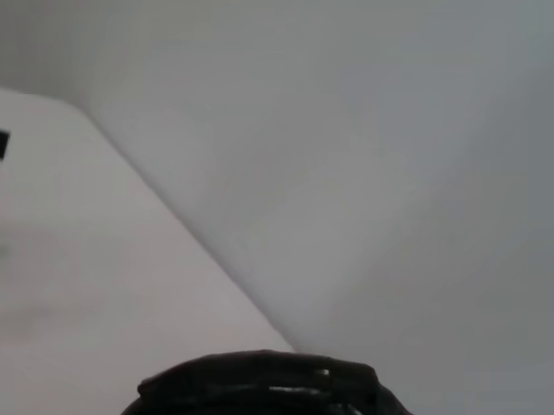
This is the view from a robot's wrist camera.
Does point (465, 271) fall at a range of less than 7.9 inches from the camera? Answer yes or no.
no
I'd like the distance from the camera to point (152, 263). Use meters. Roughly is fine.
0.53 meters
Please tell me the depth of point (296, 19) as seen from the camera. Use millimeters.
540 millimeters
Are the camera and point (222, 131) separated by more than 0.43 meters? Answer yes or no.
yes
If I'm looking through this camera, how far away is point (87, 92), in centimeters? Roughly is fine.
74 centimeters
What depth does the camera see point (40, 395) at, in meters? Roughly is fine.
0.35 meters
